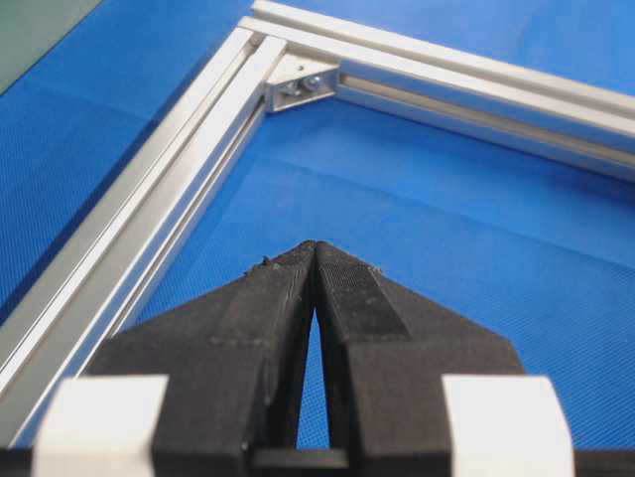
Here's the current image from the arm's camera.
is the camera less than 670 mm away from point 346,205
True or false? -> True
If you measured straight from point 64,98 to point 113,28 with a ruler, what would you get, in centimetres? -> Around 6.5 cm
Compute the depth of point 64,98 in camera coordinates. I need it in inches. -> Around 13.1 in
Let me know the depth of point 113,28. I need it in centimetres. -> Around 37.2 cm
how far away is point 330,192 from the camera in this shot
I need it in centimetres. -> Around 29.8 cm
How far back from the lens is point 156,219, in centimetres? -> Around 25.2 cm
